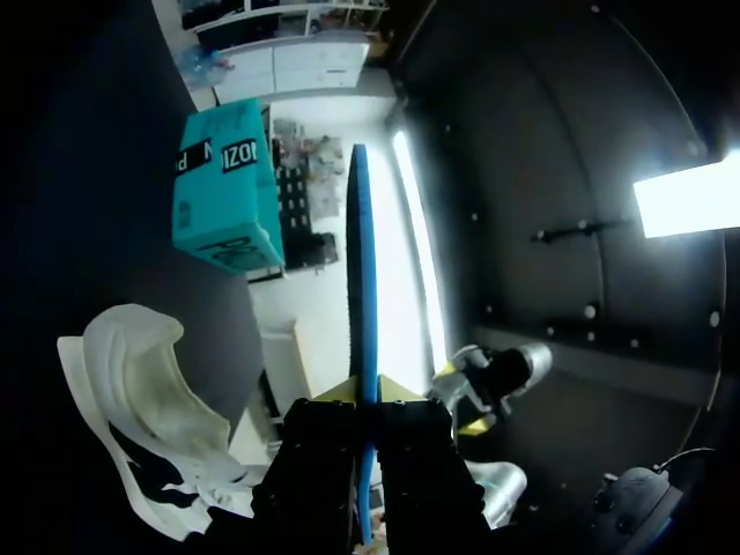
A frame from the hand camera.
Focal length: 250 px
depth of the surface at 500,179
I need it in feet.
7.9 ft
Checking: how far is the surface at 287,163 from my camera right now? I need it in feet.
9.0 ft
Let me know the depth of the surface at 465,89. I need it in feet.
7.6 ft
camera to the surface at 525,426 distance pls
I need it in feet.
7.9 ft
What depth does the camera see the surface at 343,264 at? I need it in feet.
10.3 ft
